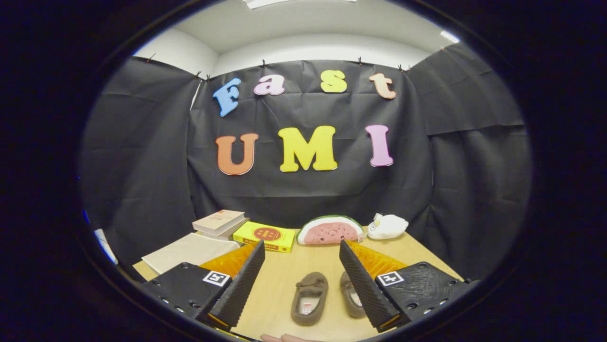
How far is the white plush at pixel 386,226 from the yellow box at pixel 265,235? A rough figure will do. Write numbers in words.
Fifty-four centimetres
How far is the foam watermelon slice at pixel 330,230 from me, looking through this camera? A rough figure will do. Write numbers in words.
Sixty-two centimetres
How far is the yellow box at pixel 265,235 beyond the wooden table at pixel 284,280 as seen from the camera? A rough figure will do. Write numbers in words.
Twenty-five centimetres
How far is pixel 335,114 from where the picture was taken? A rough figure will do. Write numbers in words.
Ninety-four centimetres
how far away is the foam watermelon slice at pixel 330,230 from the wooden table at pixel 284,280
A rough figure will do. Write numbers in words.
Thirty-two centimetres
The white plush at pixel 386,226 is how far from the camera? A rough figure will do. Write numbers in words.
Fifty-eight centimetres
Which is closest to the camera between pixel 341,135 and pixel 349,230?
Pixel 349,230
